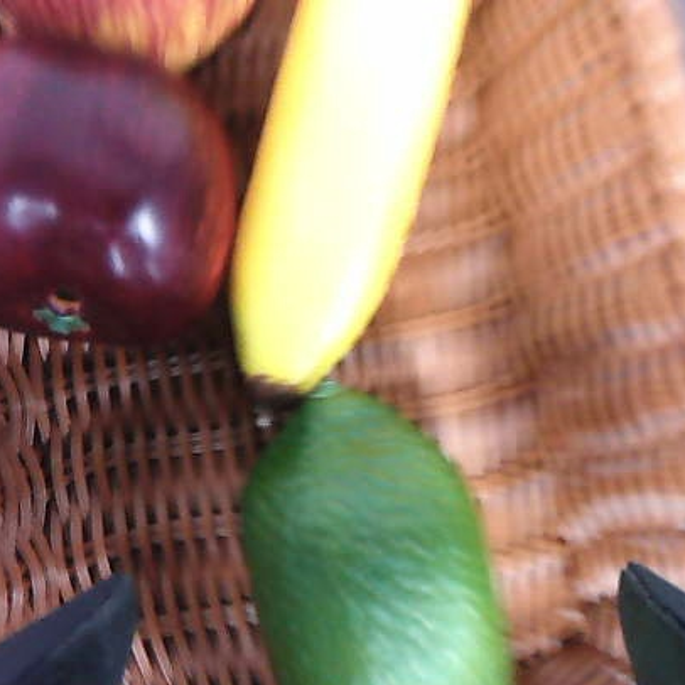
Using the gripper's own axes, the move from the fingertips to the yellow banana is 1.1 cm left, 5.7 cm up and 7.1 cm forward.
The side of the gripper that the brown woven wicker basket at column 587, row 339 is on is the right.
Along where the gripper points, the separation between its tips and the dark green bumpy oval avocado is 2.0 cm.
In the gripper's forward direction, the gap from the tips to the brown woven wicker basket measures 8.0 cm.
Depth aside, aligning with the dark green bumpy oval avocado needs a move of 0.1 cm left and 1.4 cm down.
